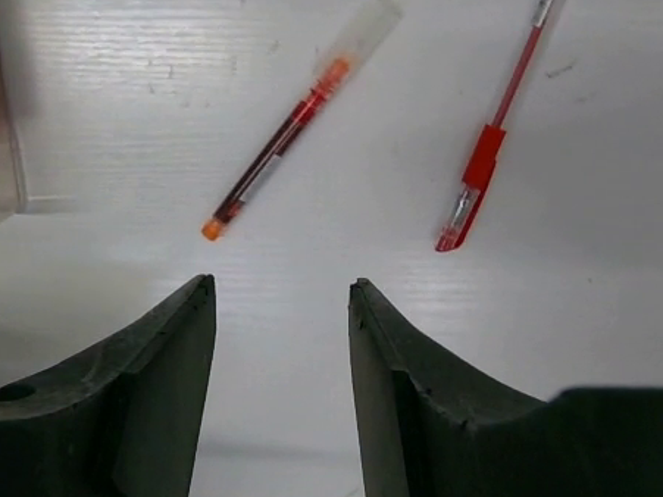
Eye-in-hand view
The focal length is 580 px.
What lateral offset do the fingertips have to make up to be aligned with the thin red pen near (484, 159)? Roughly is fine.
Right 4 inches.
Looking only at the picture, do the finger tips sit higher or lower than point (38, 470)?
Higher.
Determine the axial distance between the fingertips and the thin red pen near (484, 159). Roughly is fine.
4 inches.
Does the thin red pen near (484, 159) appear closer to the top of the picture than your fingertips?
Yes.
